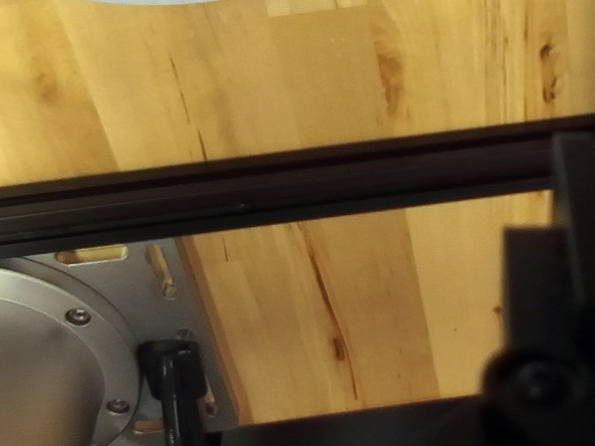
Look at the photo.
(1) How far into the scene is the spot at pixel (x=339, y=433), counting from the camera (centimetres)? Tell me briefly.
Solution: 73.2 centimeters, roughly.
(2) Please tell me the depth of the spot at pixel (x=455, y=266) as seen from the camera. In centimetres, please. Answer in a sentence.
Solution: The camera is 45.0 centimeters from the spot at pixel (x=455, y=266).
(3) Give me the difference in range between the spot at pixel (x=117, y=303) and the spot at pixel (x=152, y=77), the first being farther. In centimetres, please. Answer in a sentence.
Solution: That's about 6.8 centimeters.
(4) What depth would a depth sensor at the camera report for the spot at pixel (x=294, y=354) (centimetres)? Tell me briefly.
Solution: About 48.9 centimeters from the camera.
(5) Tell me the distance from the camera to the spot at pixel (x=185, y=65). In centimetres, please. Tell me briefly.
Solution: Depth: 39.4 centimeters.
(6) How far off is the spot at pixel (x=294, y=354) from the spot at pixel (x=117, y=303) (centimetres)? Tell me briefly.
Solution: Roughly 8.2 centimeters in a straight line.
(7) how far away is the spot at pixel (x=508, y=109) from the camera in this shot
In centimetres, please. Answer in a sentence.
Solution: It's roughly 39.8 centimeters from the lens.
